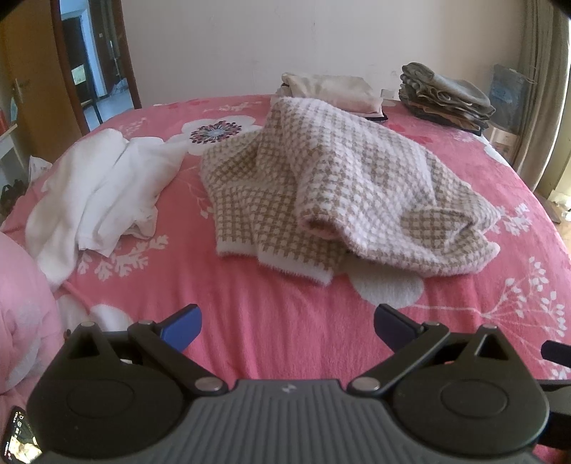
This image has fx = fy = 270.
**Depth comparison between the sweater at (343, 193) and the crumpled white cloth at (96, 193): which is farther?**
My answer is the crumpled white cloth.

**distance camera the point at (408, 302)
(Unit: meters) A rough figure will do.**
The depth is 0.28 m.

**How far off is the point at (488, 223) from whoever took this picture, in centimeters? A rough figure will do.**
About 29 cm from the camera.

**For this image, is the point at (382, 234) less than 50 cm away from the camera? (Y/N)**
Y.

